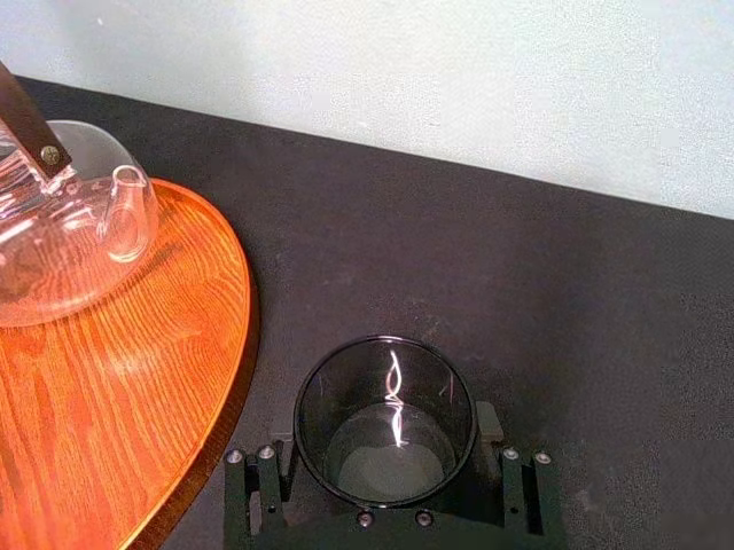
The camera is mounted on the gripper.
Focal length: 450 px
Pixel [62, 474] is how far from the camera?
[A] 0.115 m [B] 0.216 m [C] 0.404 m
[B]
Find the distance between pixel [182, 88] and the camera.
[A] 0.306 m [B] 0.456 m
[B]
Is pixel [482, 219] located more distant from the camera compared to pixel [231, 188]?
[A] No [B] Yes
[A]
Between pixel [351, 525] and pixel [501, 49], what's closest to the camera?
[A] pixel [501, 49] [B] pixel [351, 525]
[B]
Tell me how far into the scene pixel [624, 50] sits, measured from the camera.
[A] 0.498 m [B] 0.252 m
[B]
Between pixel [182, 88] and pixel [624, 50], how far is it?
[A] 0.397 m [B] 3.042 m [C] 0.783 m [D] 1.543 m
[A]
